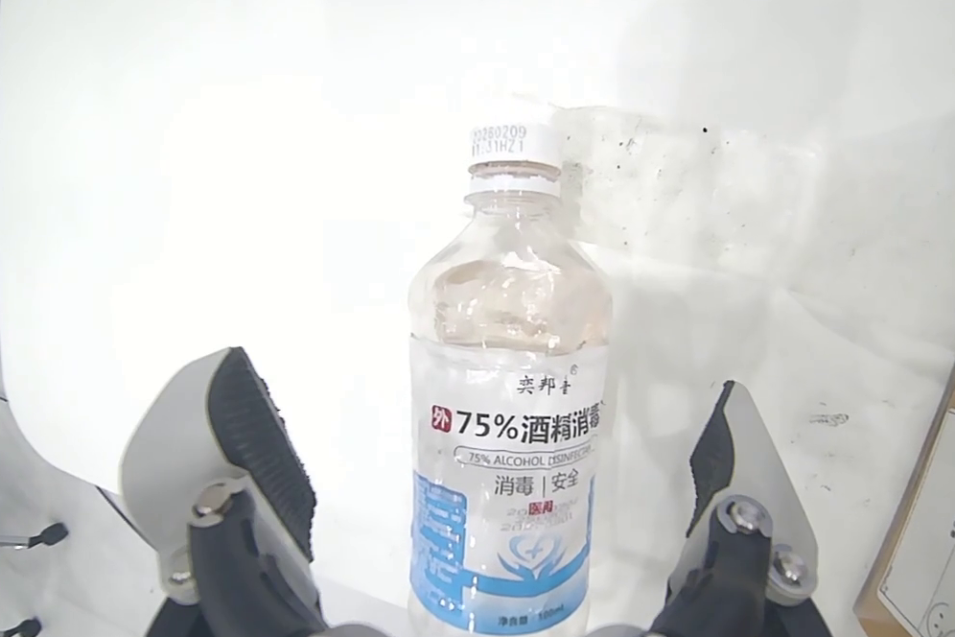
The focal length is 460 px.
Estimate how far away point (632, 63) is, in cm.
15.6
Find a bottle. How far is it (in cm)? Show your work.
Location: (509, 312)
Endpoints: (412, 392), (602, 392)
Apparent span = 602 − 412 = 190 px
Actual span ≈ 5.8 cm
Distance from the camera = focal length × actual span / apparent span = 460 × 5.8 / 190 = 14.0 cm
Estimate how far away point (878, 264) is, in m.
0.15
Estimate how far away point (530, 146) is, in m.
0.13
